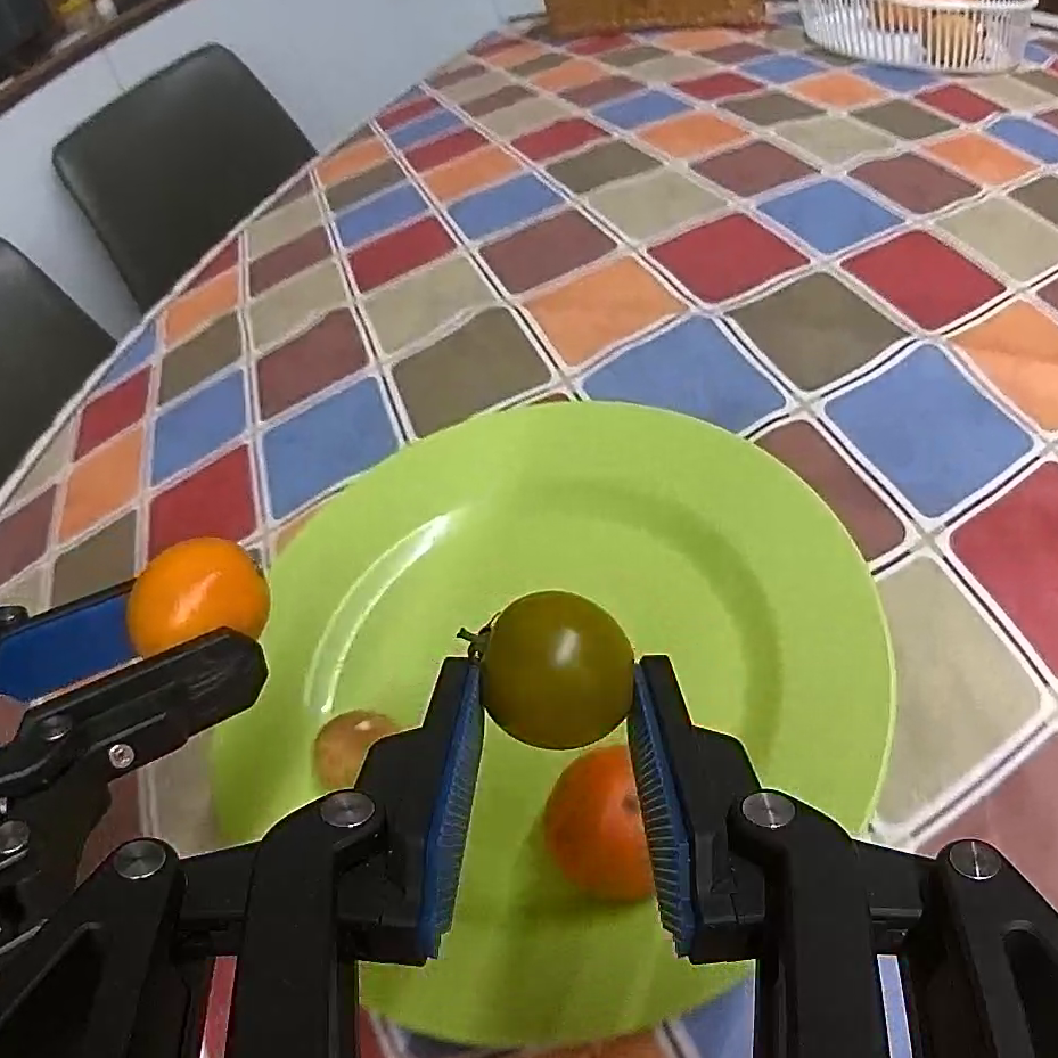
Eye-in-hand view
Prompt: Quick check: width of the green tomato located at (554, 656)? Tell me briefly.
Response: Somewhere near 1.0 in.

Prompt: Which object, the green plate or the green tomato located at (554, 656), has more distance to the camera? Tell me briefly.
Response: I'd go with the green plate.

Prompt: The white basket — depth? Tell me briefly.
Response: 18.1 in or so.

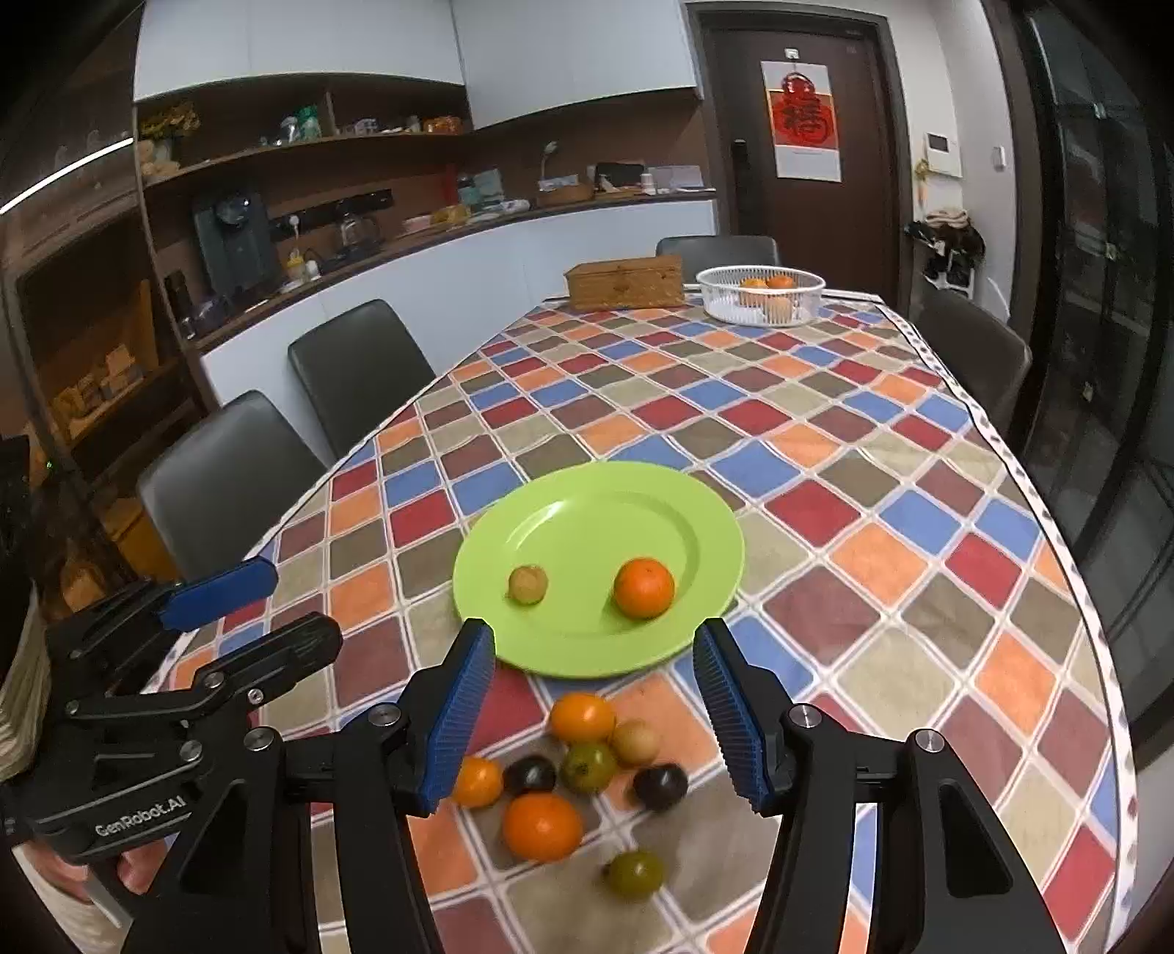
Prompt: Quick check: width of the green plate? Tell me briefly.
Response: Somewhere near 8.5 in.

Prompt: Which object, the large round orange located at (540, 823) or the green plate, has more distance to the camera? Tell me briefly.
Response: I'd go with the green plate.

